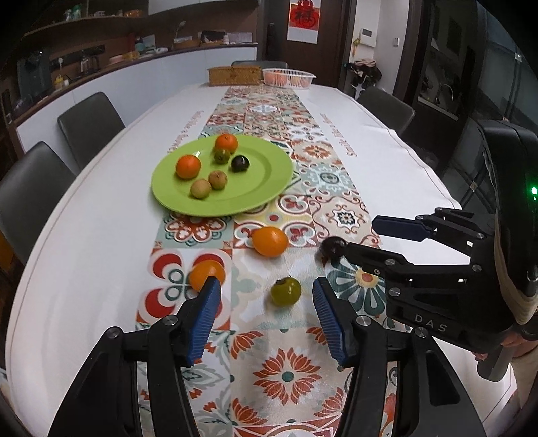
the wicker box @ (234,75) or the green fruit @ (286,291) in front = green fruit
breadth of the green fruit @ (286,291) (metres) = 0.028
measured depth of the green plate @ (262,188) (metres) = 0.276
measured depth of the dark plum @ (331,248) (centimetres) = 21.2
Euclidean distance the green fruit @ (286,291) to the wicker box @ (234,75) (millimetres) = 1003
